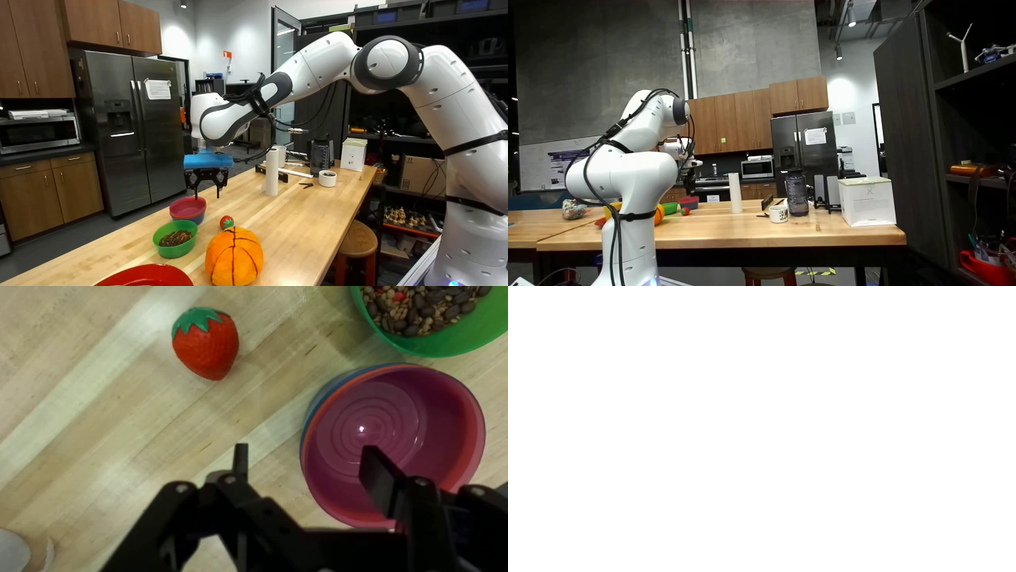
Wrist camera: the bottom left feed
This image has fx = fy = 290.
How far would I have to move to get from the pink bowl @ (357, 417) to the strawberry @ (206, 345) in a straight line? 134 millimetres
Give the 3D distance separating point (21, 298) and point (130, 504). 185 millimetres
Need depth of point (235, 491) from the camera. 112 millimetres
